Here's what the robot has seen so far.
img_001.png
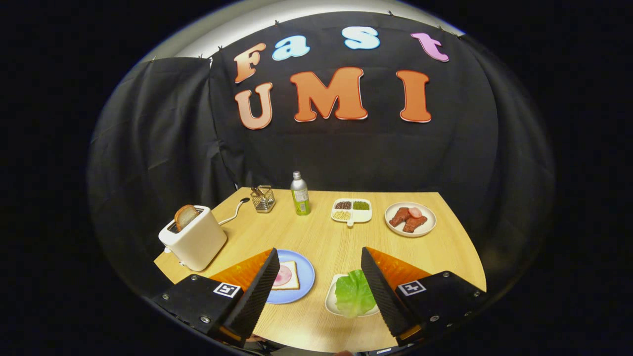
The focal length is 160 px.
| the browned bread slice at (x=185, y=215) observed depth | 339 millimetres |
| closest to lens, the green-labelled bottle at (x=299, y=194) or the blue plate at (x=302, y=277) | the blue plate |
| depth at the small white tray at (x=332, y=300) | 279 millimetres |
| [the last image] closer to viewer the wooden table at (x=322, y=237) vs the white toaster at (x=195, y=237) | the white toaster |
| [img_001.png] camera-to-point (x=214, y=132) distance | 982 millimetres |
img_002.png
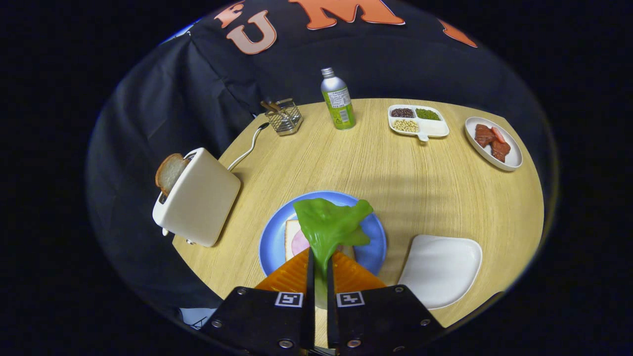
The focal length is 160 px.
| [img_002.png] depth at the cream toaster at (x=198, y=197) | 269 millimetres |
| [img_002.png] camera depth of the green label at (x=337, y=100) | 329 millimetres |
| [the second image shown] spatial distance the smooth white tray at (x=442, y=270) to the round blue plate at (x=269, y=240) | 288 millimetres |
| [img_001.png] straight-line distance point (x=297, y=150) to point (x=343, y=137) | 268 millimetres |
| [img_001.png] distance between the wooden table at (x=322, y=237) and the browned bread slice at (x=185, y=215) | 443 millimetres |
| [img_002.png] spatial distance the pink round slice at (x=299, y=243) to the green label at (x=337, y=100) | 348 millimetres |
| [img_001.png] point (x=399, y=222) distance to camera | 501 millimetres |
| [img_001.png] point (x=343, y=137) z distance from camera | 747 millimetres |
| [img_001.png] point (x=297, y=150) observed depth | 865 millimetres |
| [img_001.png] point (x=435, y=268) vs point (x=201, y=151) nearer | point (x=435, y=268) |
